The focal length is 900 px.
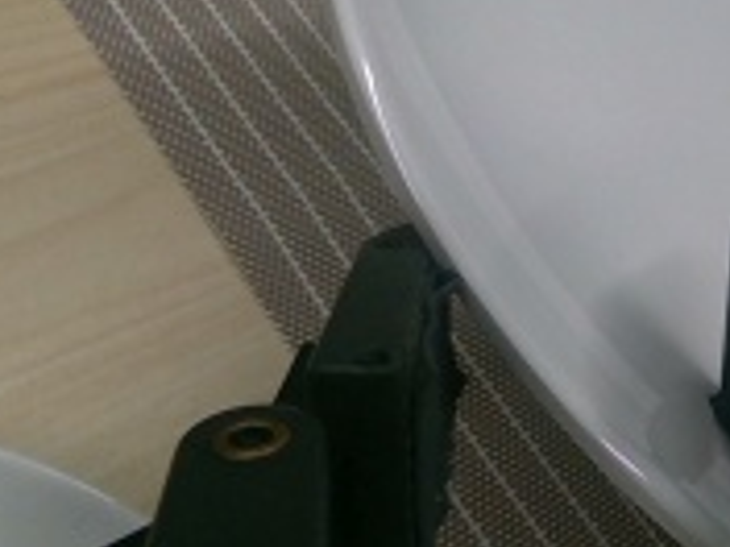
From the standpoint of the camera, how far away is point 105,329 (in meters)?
0.204

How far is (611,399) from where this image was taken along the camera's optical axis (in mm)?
93

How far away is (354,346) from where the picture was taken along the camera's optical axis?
7.7 cm

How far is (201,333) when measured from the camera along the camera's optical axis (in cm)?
21.0

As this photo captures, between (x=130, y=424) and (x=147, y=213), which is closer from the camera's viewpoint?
(x=130, y=424)

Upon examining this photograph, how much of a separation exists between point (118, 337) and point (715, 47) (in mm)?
137

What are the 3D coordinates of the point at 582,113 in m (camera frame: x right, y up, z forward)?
(0.033, 0.024, 0.133)

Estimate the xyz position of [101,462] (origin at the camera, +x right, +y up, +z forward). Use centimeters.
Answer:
(-5.0, -3.7, 18.8)

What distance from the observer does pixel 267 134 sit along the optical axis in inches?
9.78

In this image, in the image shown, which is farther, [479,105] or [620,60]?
[620,60]

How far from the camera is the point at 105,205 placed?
0.222 metres

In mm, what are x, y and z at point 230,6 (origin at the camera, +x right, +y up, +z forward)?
(-39, 79, 273)

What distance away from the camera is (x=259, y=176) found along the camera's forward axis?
24.0 centimetres

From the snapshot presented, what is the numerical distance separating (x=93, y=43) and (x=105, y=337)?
3.51 inches

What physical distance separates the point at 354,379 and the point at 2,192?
0.166 meters

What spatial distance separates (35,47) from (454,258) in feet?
0.605

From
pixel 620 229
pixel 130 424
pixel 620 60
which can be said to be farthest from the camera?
pixel 130 424

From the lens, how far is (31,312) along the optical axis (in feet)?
0.663

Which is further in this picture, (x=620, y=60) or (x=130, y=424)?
(x=130, y=424)

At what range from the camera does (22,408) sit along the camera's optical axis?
190 millimetres

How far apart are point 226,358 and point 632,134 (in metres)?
0.109

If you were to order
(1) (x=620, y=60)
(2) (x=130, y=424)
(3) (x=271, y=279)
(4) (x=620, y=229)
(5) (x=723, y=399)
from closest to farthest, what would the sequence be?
(5) (x=723, y=399) → (4) (x=620, y=229) → (1) (x=620, y=60) → (2) (x=130, y=424) → (3) (x=271, y=279)

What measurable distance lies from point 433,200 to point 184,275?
0.423 ft
